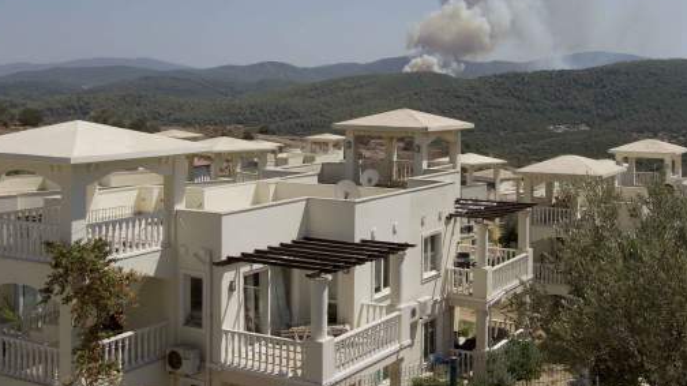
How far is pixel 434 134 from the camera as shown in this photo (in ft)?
68.7

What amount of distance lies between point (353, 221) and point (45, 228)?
5.55 metres

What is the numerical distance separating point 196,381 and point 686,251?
886cm

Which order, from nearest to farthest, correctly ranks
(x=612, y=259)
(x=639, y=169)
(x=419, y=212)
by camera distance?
(x=612, y=259) → (x=419, y=212) → (x=639, y=169)

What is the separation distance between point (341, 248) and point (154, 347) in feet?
11.9

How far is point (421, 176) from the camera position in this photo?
2104 cm

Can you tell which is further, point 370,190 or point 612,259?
point 370,190

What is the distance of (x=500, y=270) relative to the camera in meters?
20.8

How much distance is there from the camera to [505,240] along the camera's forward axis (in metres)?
35.0

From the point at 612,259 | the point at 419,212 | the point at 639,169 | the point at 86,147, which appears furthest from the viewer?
the point at 639,169

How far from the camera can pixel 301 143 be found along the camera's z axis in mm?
64589

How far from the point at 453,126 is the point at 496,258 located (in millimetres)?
4527

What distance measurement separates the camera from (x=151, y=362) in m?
14.5

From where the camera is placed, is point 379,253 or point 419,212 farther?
point 419,212

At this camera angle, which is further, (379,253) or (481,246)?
(481,246)

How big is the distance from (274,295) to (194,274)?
6.98 ft

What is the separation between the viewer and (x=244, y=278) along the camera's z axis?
15.4 m

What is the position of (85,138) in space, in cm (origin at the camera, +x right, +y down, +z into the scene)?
(-417, -91, 1364)

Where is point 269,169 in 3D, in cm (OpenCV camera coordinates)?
(-251, -81, 2807)

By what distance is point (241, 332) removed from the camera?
46.8 ft

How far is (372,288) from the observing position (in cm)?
1746

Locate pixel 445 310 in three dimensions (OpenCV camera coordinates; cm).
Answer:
(265, 304, 2070)

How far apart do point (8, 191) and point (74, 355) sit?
13.9 m
